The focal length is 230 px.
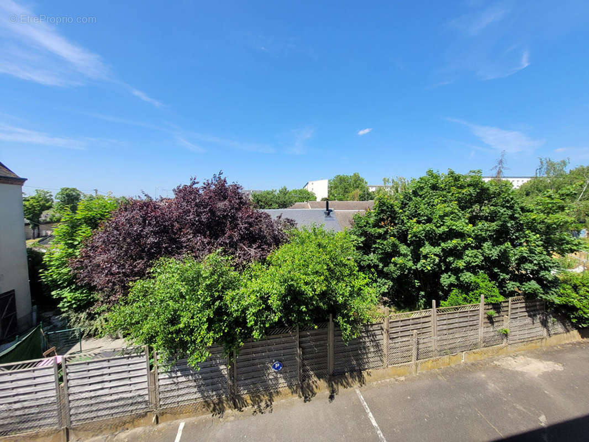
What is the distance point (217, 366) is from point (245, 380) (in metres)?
0.78

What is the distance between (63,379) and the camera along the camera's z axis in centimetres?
478

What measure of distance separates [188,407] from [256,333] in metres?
2.65

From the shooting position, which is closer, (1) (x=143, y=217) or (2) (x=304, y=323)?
(2) (x=304, y=323)

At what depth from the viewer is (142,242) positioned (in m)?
6.81

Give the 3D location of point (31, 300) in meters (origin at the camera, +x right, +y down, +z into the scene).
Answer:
(-12.59, 3.82, 10.90)

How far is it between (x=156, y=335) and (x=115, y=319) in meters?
0.95

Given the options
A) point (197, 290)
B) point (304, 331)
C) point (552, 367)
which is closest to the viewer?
point (197, 290)

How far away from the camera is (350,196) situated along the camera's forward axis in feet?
212

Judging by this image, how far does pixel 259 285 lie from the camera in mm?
4586

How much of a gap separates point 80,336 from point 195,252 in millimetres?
6582

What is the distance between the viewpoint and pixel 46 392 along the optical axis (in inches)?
182

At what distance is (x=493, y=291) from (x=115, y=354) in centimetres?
1107

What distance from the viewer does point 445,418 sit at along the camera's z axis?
5121 mm

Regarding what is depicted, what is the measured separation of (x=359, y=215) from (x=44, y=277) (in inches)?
555

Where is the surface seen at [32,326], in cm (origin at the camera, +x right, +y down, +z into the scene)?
(-1165, 469, 1013)

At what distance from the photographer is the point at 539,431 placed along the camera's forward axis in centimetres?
483

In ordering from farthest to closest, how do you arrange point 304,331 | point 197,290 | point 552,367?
point 552,367 > point 304,331 > point 197,290

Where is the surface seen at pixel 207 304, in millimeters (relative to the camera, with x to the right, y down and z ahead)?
(-1720, 1654, 4496)

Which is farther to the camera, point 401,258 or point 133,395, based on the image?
point 401,258

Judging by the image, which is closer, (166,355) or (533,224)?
(166,355)

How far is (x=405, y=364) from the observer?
6406mm

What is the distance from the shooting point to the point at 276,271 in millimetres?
4781
